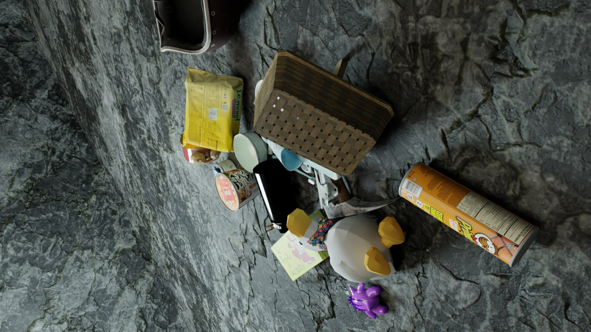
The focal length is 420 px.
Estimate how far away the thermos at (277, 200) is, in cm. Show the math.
Edges: (263, 161), (287, 230)
True size across the line of sight ≈ 19.9 cm
Apparent size = √((287 − 263)² + (230 − 161)²) = 73 px
Distance = focal length × true size ÷ apparent size = 420 × 19.9 ÷ 73 = 114.5 cm
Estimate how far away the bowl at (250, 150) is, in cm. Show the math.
Edges: (250, 132), (250, 172)
True size across the line of sight ≈ 11.2 cm
Apparent size = 172 − 132 = 40 px
Distance = focal length × true size ÷ apparent size = 420 × 11.2 ÷ 40 = 117.6 cm
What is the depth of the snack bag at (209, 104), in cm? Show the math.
Edges: (213, 73), (213, 149)
True size across the line of sight ≈ 21.5 cm
Apparent size = 149 − 73 = 76 px
Distance = focal length × true size ÷ apparent size = 420 × 21.5 ÷ 76 = 118.8 cm
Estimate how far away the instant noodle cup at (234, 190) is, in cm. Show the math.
Edges: (225, 171), (238, 210)
True size across the line of sight ≈ 12.0 cm
Apparent size = √((238 − 225)² + (210 − 171)²) = 41 px
Distance = focal length × true size ÷ apparent size = 420 × 12.0 ÷ 41 = 122.9 cm
